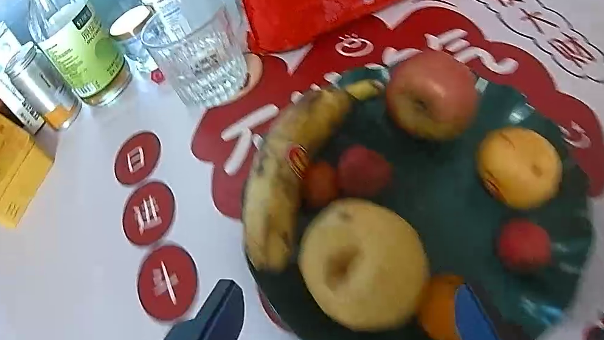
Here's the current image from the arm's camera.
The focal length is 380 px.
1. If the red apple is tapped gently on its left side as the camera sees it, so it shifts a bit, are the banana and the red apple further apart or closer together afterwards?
further apart
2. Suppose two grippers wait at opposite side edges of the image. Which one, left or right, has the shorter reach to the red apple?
right
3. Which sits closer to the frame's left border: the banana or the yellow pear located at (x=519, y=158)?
the banana
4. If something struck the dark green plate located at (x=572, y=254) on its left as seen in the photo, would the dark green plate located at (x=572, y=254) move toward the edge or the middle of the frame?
the edge
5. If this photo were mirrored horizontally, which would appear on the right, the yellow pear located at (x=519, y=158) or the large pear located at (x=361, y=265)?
the large pear
